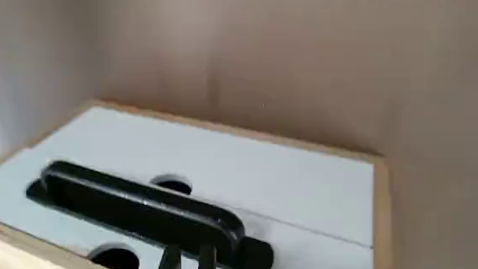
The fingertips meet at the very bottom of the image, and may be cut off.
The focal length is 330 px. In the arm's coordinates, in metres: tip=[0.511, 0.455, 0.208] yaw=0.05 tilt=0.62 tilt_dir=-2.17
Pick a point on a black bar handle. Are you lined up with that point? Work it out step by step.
Black bar handle: at (145, 209)
Where the gripper would land if it went straight down: (286, 92)
Gap right in the picture ≈ -0.054 m
Gap up in the picture ≈ -0.024 m
Picture right, in the arm's axes = (cos(yaw), sin(yaw)) = (cos(0.05), sin(0.05)) = (0.999, 0.050)
Picture up, in the arm's axes = (-sin(yaw), cos(yaw)) = (-0.050, 0.999)
Move = gap right × picture right + gap up × picture up = -0.054 × (0.999, 0.050) + (-0.024) × (-0.050, 0.999) = (-0.053, -0.027) m
Goal = tip + move = (0.511, 0.455) + (-0.053, -0.027) = (0.458, 0.428) m
Length of the move = √((-0.053)² + (-0.027)²) = 0.059 m
Lined up (within 0.02 m)? 0.059 ≥ 0.02, so no
